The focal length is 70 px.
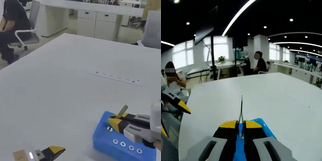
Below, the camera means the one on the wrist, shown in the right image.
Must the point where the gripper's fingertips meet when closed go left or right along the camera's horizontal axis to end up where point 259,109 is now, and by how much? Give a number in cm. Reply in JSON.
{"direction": "right", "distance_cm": 7.3}

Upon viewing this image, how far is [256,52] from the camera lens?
1945 millimetres

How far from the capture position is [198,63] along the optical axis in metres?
3.520

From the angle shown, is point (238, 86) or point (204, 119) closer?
point (204, 119)

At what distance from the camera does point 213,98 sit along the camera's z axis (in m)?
0.355

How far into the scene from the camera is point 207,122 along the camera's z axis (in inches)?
7.83

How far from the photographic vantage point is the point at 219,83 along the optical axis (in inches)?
22.50

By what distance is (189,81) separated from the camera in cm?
301.1

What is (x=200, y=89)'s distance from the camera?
1.525 feet

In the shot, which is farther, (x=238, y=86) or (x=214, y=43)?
(x=214, y=43)

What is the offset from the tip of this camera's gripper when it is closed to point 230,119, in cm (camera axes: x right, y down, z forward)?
(-4.2, 6.8, 10.6)

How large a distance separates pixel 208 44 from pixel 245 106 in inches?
171.30

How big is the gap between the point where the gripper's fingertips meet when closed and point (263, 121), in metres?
0.074

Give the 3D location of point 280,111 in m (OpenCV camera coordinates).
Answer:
(0.170, 0.130, 0.250)

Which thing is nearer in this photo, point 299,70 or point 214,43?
point 299,70

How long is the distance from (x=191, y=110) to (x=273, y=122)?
0.354 metres

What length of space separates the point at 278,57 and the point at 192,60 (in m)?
6.143

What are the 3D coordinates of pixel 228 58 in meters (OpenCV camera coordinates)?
(-0.801, -1.353, 4.143)

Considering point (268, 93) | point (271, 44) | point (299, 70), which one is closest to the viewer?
point (268, 93)

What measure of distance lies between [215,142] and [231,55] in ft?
14.675

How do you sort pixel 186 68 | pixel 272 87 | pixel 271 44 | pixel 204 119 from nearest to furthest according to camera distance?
pixel 204 119, pixel 272 87, pixel 186 68, pixel 271 44

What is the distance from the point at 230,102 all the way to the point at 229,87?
18.1 cm

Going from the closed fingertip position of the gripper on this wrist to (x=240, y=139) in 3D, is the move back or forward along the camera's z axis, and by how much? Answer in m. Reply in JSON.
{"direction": "forward", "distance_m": 0.025}

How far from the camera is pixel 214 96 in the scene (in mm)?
382

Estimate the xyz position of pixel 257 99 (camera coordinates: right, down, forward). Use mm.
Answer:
(81, 97, 349)

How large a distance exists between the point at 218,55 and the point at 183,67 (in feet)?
7.600

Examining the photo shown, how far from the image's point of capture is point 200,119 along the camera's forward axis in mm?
210
